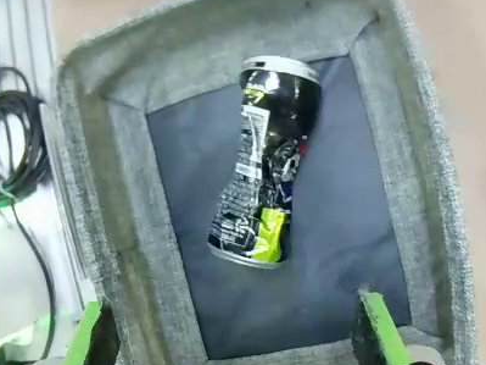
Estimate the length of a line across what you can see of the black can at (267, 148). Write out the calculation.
Physical size ~ 12.7 cm
Opposite edges: (245, 263), (286, 58)
Size in pixels = sqrt((286 - 245)**2 + (263 - 58)**2) = 209 px
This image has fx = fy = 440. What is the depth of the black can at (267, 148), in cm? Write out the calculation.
Depth = focal length * physical size / size in pixels = 440 * 12.7 / 209 = 26.7 cm
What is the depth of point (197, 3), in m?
0.244
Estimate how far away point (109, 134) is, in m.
0.323
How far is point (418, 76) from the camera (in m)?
0.215
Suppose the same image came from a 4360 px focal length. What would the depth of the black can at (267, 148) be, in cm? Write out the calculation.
Depth = focal length * physical size / size in pixels = 4360 * 12.7 / 209 = 264.9 cm
